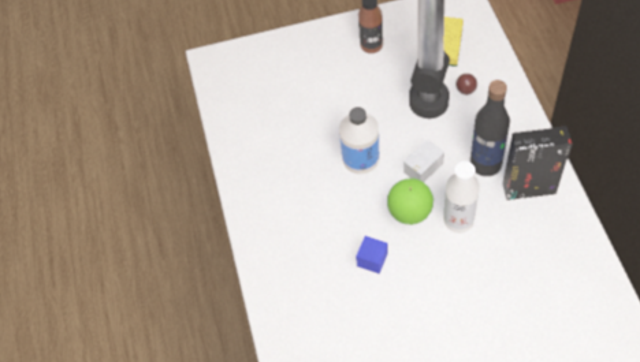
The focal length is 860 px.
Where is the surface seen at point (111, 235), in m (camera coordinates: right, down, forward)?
(-0.602, 0.157, 2.589)

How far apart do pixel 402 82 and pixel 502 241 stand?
1.245 feet

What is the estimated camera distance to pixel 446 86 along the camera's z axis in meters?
1.592

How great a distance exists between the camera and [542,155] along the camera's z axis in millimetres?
1374

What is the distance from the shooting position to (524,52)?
2.814 m

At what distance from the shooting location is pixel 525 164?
139.5 cm

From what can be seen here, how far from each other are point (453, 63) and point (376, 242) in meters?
0.426

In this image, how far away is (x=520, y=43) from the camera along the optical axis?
9.305 feet

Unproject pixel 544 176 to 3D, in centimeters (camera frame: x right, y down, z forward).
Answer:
(38.1, -0.6, 143.7)

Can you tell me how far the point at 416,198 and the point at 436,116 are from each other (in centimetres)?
22.4

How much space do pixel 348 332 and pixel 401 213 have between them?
0.213m

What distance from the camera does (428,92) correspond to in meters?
1.531

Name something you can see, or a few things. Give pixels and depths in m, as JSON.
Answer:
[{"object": "box", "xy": [536, 163], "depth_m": 1.395}, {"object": "block", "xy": [372, 254], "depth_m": 1.422}, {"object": "bottle", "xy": [360, 141], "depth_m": 1.463}]

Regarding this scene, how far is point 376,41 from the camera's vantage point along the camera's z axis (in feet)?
5.441

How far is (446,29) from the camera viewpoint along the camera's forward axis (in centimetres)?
166.8
